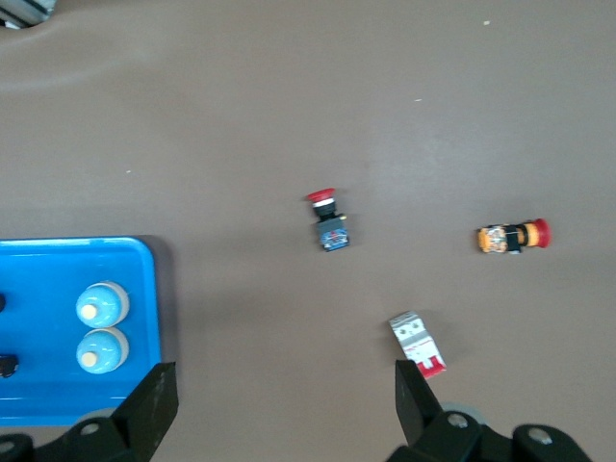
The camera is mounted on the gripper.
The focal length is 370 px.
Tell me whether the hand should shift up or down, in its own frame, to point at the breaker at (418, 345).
down
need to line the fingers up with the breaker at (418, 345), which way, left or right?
right
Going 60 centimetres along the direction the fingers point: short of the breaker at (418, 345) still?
no
